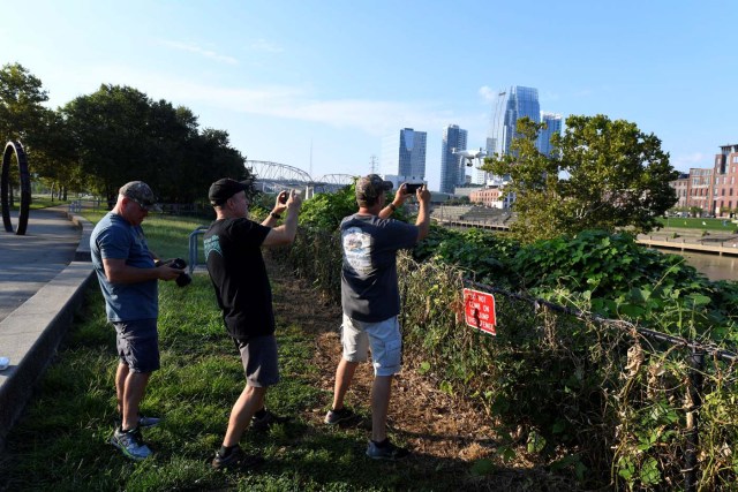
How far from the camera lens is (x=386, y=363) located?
9.90 feet

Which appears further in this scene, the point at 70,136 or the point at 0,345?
the point at 70,136

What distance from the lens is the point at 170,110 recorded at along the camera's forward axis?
4072cm

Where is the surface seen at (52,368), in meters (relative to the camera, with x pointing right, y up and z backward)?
(-2.64, -1.02, -4.01)

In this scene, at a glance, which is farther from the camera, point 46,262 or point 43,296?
point 46,262

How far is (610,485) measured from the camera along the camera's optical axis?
252cm

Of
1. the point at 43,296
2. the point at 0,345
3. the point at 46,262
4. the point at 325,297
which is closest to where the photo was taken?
the point at 0,345

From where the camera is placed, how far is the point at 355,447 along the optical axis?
317cm

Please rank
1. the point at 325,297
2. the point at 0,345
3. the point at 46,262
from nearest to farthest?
the point at 0,345 < the point at 325,297 < the point at 46,262

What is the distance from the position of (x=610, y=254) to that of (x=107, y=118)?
39.9 meters

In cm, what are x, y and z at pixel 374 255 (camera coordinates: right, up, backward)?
(3, -6, -300)

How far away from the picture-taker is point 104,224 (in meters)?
2.90

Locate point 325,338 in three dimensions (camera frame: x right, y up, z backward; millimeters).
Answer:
(-503, -1074, -5586)

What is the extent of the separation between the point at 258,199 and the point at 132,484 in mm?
18820

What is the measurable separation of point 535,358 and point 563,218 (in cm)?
2356

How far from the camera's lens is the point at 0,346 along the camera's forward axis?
12.2 ft

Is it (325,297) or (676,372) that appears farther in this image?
(325,297)

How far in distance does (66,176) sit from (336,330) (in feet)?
146

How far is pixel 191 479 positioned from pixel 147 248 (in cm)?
146

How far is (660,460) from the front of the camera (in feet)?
7.59

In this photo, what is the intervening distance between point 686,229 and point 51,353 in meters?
79.2

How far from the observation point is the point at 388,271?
10.2 feet

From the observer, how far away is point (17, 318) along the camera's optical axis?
4574 mm
